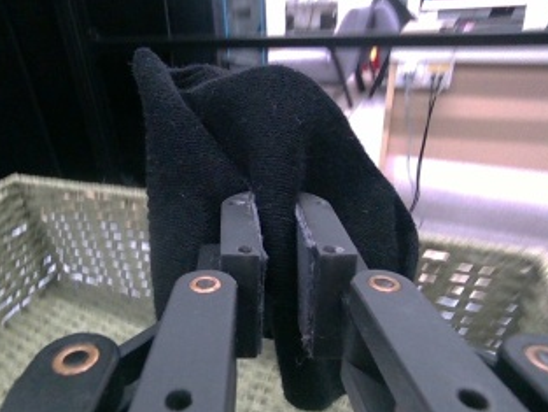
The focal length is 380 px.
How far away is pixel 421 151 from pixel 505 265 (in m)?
1.25

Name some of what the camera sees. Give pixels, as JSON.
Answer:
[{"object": "black sock", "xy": [266, 128]}]

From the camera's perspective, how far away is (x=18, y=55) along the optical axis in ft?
3.50

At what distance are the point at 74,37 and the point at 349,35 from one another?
0.85 meters

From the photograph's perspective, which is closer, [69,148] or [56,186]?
[56,186]

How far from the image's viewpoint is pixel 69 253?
1.088 feet

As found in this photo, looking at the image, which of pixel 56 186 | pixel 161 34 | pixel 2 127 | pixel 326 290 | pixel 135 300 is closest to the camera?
pixel 326 290

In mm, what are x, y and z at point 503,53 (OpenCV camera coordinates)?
(665, -444, 1163)

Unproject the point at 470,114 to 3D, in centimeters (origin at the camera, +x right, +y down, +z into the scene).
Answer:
(62.3, -29.1, 126.7)

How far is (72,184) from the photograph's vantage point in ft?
0.95

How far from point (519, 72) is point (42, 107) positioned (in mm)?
1463

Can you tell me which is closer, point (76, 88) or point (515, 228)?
point (76, 88)

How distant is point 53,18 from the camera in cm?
114.8

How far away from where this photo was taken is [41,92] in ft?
3.76

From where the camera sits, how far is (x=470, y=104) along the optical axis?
4.116ft

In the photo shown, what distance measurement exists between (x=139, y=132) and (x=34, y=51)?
15.90 inches

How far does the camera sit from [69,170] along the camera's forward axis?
129.5cm

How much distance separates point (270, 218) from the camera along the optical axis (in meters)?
0.11
